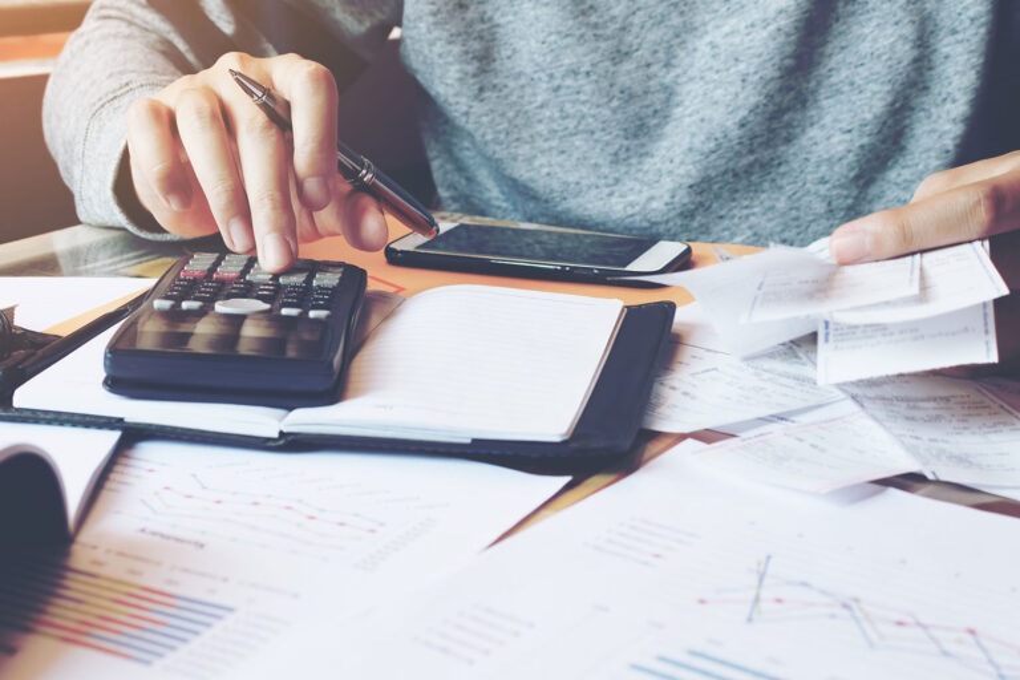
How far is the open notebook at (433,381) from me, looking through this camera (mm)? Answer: Around 397 mm.
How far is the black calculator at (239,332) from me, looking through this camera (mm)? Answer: Around 405 mm.
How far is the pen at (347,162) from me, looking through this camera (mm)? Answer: Around 520 mm.
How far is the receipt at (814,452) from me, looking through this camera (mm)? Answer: Around 379 mm.
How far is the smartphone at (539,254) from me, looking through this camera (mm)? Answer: Around 566 mm.
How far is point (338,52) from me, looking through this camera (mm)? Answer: Around 782 mm.
